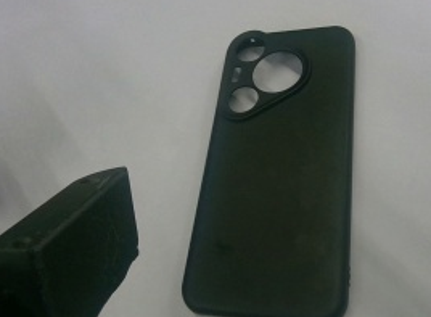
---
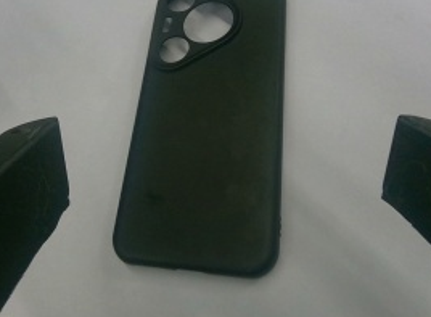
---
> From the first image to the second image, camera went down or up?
Down
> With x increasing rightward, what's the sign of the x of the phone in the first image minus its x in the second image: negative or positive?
Positive
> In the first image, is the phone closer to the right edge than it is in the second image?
Yes
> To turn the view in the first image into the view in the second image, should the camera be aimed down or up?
Down
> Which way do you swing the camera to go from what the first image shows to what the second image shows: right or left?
Right
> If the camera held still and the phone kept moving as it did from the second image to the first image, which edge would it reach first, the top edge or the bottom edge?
The bottom edge
